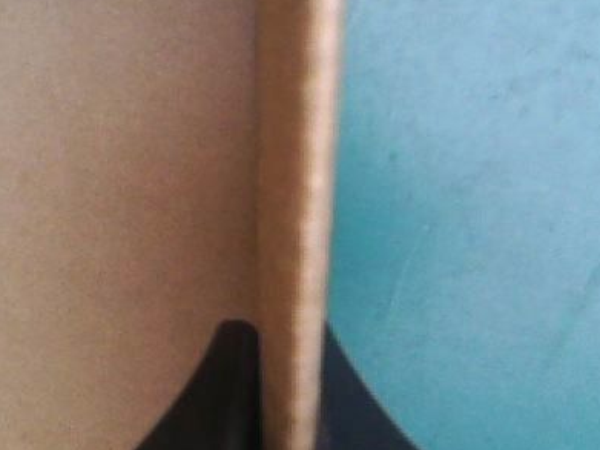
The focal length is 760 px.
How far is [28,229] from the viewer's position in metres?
0.164

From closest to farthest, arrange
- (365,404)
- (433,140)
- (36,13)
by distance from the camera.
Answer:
(365,404) < (36,13) < (433,140)

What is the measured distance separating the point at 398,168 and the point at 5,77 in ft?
0.295

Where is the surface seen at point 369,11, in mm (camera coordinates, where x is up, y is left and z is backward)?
(49, -16, -171)

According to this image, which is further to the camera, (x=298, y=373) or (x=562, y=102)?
(x=562, y=102)

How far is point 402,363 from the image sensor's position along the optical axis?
190 mm

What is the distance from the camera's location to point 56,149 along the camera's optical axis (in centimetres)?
15.8

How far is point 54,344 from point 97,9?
0.076 meters

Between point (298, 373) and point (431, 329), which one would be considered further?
point (431, 329)

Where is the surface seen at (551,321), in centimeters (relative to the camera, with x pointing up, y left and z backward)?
(-2.3, -6.1, -19.0)

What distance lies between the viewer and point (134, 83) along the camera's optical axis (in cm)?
15.5

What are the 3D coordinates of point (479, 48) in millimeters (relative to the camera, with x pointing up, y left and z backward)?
(41, -41, -174)

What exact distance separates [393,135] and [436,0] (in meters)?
0.032

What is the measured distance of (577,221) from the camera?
0.184 metres

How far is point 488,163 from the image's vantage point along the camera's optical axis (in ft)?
0.592

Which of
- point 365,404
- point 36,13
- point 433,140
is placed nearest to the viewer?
point 365,404

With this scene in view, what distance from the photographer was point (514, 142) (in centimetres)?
17.9

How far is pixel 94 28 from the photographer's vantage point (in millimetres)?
151

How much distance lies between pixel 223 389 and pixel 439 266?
0.100 metres

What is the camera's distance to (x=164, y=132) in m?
0.158
